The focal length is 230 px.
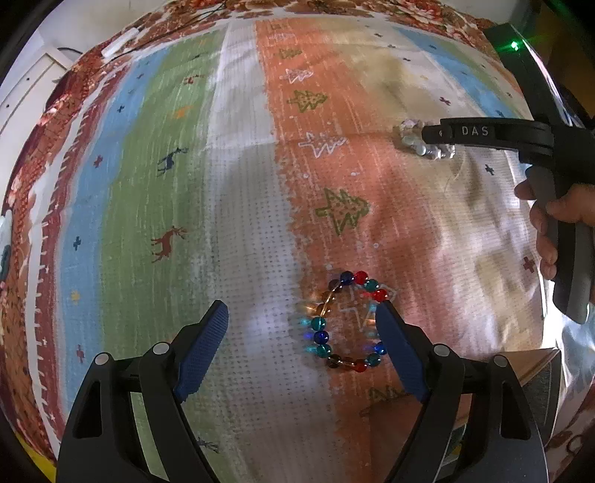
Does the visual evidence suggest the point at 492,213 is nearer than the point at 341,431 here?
No

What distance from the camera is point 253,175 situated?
6.92 inches

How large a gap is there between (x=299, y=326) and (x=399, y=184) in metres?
0.138

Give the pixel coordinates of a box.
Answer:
(536, 378)

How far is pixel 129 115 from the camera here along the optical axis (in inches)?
8.43

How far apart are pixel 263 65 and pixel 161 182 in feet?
0.680

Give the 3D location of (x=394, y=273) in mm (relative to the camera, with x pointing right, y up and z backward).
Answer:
(66, -20, -153)

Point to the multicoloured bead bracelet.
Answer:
(347, 323)

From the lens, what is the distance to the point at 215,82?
22.3cm

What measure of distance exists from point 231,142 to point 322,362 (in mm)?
194

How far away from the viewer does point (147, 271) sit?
14.9 cm

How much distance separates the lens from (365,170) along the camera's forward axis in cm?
18.0

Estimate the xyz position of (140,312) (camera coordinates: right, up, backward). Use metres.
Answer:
(-0.124, -0.051, -0.139)

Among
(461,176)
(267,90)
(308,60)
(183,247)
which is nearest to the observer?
(183,247)

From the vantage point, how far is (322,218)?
16.5 cm

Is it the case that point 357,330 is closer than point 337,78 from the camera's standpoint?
Yes

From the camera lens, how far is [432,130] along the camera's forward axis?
6.40 inches

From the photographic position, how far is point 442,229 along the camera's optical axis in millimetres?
163

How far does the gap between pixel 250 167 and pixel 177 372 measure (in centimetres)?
16.0
